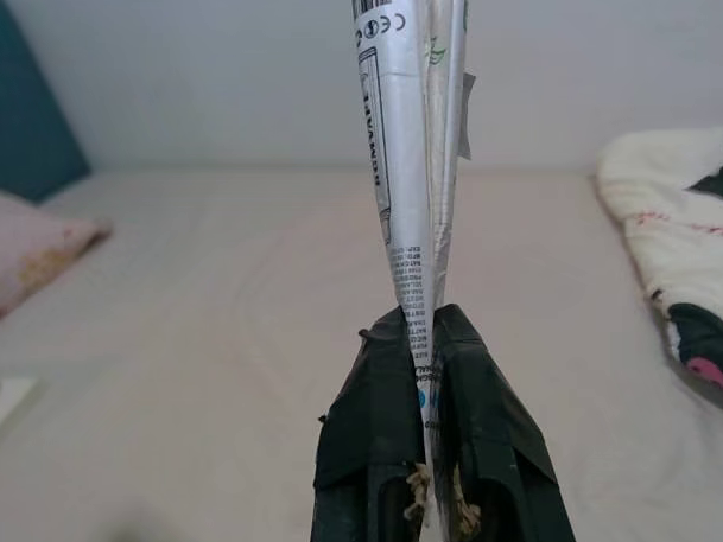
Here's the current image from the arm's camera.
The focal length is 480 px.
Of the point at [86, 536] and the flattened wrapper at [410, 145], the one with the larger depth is the point at [86, 536].
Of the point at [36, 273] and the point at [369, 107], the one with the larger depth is the point at [36, 273].
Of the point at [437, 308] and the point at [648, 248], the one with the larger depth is the point at [648, 248].
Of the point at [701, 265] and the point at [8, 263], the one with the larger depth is the point at [8, 263].
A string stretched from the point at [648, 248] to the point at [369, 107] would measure 60 cm.
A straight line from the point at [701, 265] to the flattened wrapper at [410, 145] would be 56 cm long.
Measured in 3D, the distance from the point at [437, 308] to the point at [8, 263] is 92 cm.
